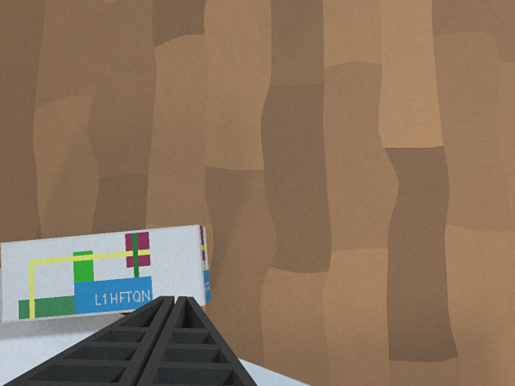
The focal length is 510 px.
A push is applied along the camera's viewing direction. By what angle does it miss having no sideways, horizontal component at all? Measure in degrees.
7°
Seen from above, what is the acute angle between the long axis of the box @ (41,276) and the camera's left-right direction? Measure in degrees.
5°
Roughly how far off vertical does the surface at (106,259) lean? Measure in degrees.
90°
